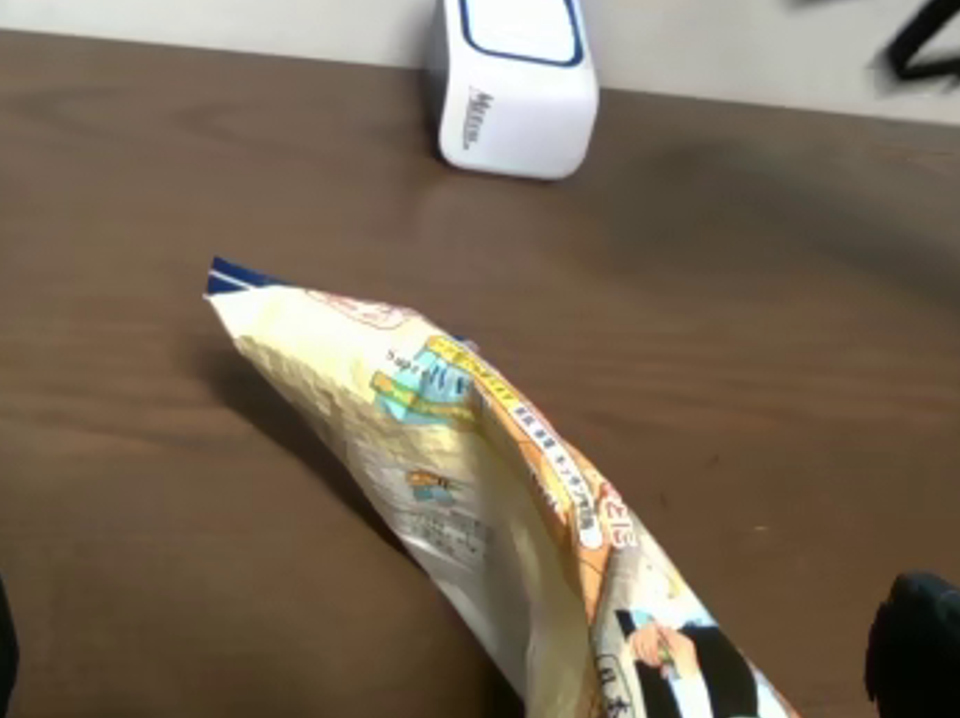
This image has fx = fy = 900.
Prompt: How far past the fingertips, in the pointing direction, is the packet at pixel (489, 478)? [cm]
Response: About 12.5 cm.

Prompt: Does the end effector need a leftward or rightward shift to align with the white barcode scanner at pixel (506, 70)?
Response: Right, that's it.

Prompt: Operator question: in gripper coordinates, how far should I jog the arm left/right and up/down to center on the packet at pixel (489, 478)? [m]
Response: It's 0.015 m to the right and 0.075 m down in the gripper's frame.

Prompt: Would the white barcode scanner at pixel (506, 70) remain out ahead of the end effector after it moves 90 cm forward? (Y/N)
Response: N

